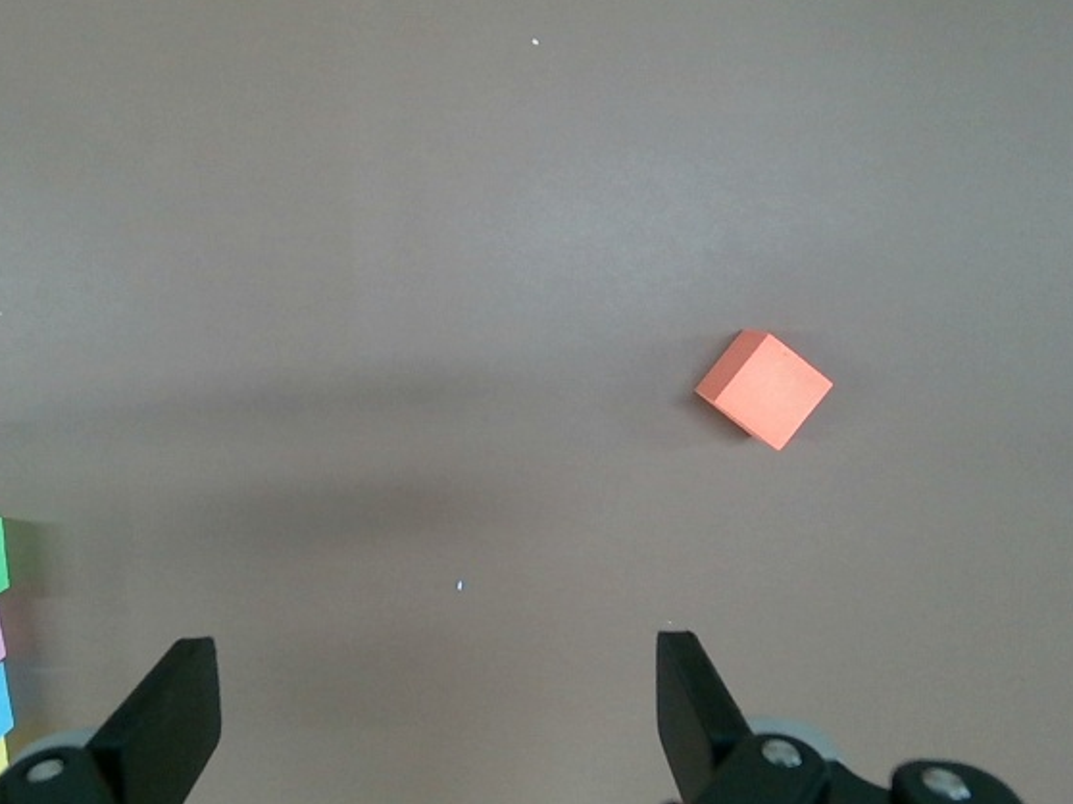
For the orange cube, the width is 7 centimeters.
